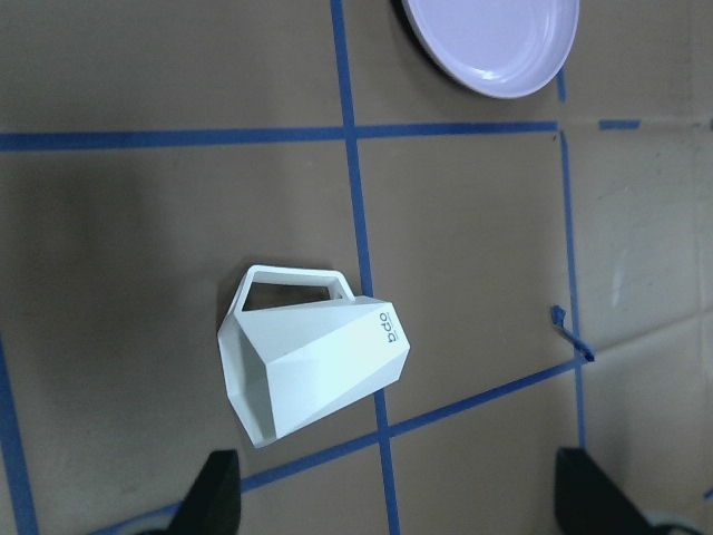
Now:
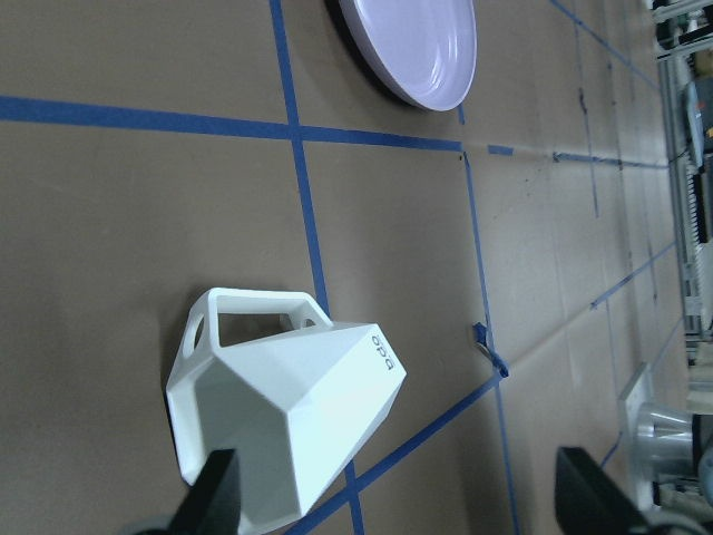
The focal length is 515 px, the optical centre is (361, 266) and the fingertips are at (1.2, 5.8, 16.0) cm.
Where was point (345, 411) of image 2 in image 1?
[329, 370]
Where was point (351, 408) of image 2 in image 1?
[337, 369]
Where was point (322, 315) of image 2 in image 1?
[347, 291]
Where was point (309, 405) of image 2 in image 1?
[291, 362]
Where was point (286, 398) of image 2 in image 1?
[270, 354]
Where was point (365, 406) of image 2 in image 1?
[355, 369]
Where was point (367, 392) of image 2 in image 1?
[358, 358]
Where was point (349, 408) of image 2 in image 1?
[334, 368]
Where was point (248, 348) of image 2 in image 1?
[261, 314]
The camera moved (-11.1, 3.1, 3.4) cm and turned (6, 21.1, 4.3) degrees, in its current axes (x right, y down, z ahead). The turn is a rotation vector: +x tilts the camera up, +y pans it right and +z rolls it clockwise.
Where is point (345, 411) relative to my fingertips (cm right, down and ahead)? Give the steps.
In image 1: (329, 370)
Lens distortion: small
With the camera's turn undone = (329, 370) rotated by (-6, -21.1, -4.3) degrees = (132, 451)
Shift in x = 132 - 345 = -213 px
Pixels from centre = 132 - 361 = -229 px
Depth = (focal length * move right - pixels from centre * move ahead) / shift = (515 * (-11.1) - (-229) * 3.4) / (-213) = (-5716.5 - (-778.6)) / (-213) = -4937.9 / (-213) = 23.2 cm
Right of the camera = (x - centre x) * depth / focal length = (345 - 361) * 23.2 / 515 = -0.7 cm
Down from the camera = (y - centre y) * depth / focal length = (411 - 266) * 23.2 / 515 = 6.5 cm
From the fingertips = (right, down, depth) - fingertips = (-0.7, 6.5, 23.2) - (1.2, 5.8, 16.0) = (-1.9, 0.7, 7.2) cm
If I closed now, would that point be between the fingertips? no
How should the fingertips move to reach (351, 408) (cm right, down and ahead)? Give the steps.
In image 1: (337, 369)
Lens distortion: small
With the camera's turn undone = (337, 369) rotated by (-6, -21.1, -4.3) degrees = (142, 449)
Shift in x = 142 - 351 = -209 px
Pixels from centre = 142 - 361 = -219 px
Depth = (focal length * move right - pixels from centre * move ahead) / shift = (515 * (-11.1) - (-219) * 3.4) / (-209) = (-5716.5 - (-744.6)) / (-209) = -4971.9 / (-209) = 23.8 cm
Right of the camera = (x - centre x) * depth / focal length = (351 - 361) * 23.8 / 515 = -0.5 cm
Down from the camera = (y - centre y) * depth / focal length = (408 - 266) * 23.8 / 515 = 6.6 cm
From the fingertips = (right, down, depth) - fingertips = (-0.5, 6.6, 23.8) - (1.2, 5.8, 16.0) = (-1.7, 0.8, 7.8) cm
If I closed now, would that point be between the fingertips? no
